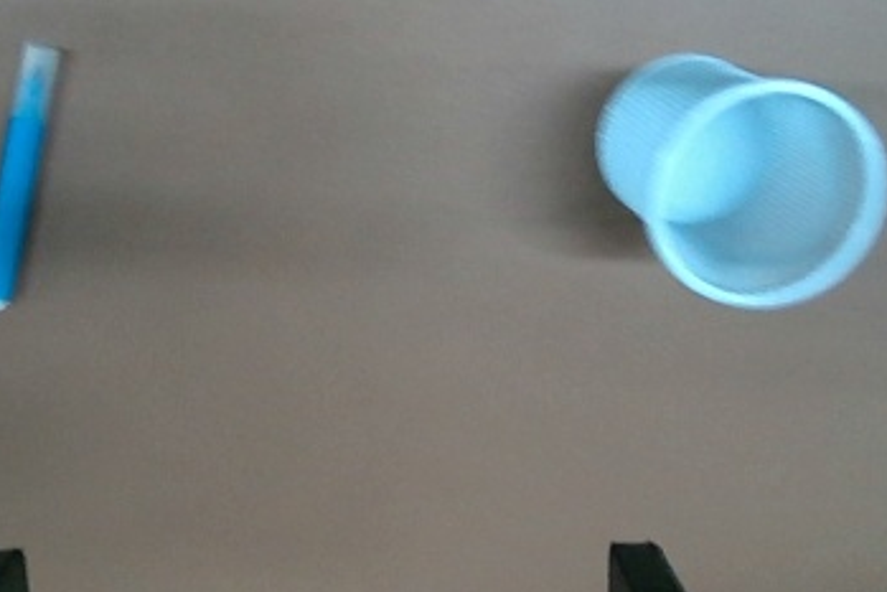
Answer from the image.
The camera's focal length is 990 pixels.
The axial distance from the jaws to the pale blue cup is 300 millimetres.
The axial distance from the jaws to the blue marker @ (36, 74) is 303 millimetres.
To center on the blue marker @ (36, 74), the arm must translate left.
For the fingers to line up with the pale blue cup, the hand should shift 186 millimetres to the right.
